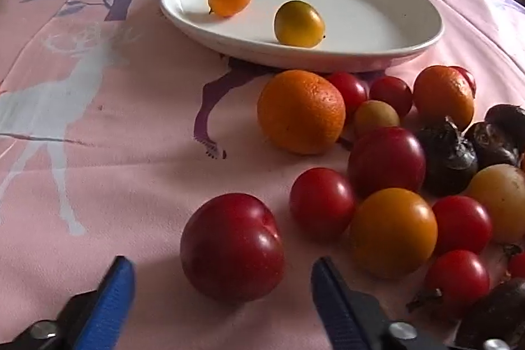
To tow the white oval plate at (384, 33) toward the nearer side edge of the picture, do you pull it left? No
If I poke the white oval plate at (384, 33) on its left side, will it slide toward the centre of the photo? No
